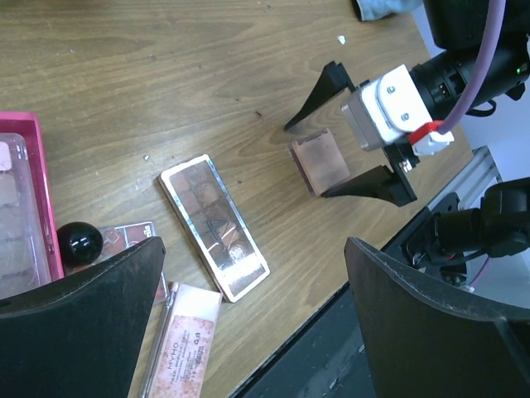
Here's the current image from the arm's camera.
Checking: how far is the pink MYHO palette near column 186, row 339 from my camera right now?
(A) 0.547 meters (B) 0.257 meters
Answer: B
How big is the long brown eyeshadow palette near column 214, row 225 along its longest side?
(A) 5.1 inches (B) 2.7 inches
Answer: A
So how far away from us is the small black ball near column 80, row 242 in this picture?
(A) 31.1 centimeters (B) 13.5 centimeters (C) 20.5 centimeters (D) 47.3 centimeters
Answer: C
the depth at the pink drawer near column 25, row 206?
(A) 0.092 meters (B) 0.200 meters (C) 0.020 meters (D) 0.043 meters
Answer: B
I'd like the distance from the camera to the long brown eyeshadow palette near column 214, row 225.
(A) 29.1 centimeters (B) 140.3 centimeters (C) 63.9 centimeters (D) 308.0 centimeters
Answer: A
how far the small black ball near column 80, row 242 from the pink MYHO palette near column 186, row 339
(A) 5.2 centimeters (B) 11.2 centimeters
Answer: B
